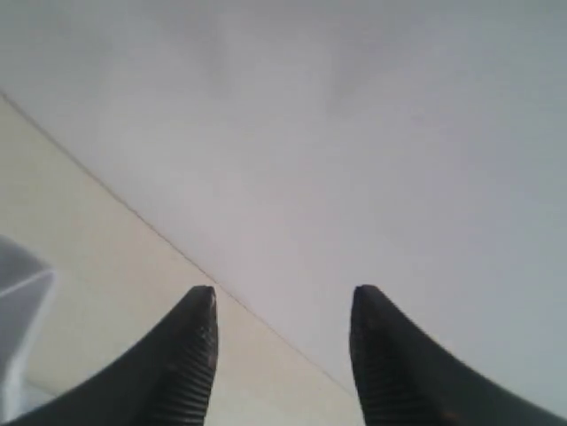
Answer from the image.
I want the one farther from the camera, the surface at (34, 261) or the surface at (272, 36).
the surface at (34, 261)
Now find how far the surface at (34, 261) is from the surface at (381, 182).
roughly 16.8 cm
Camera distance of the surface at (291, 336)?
roughly 34.7 cm
